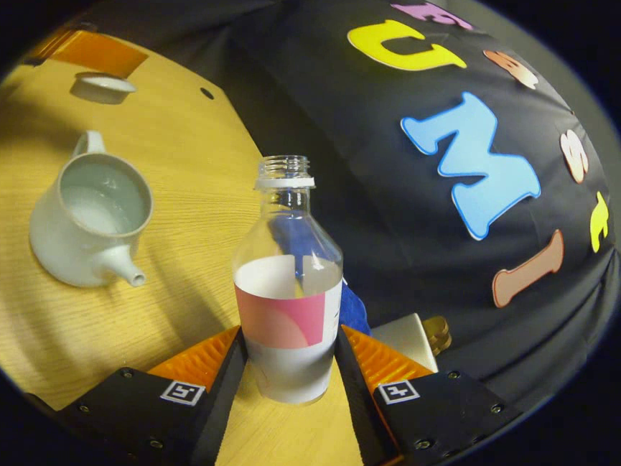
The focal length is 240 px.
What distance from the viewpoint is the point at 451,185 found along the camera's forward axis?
0.454m

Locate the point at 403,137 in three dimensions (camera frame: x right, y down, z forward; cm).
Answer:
(22.8, -25.8, 47.6)

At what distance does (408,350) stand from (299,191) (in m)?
0.359

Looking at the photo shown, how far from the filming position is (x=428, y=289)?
0.495 metres

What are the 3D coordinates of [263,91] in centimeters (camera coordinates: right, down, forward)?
(-12.6, -46.4, 53.1)

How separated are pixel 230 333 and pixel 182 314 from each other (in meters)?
0.092

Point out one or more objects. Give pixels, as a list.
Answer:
- water bottle (288, 284)
- open teapot (88, 228)
- lid (103, 87)

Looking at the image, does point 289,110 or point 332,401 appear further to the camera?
point 289,110

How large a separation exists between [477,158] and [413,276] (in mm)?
371

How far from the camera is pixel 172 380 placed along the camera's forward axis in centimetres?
6.1

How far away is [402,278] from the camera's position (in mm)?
515

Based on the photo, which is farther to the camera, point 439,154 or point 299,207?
point 439,154

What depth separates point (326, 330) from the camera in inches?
4.25

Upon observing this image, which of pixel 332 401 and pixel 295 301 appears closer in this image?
pixel 295 301

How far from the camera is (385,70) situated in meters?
0.452

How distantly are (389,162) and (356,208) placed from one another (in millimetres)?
150

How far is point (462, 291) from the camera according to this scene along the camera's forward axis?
467mm

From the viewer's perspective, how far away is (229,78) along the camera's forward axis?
20.00 inches
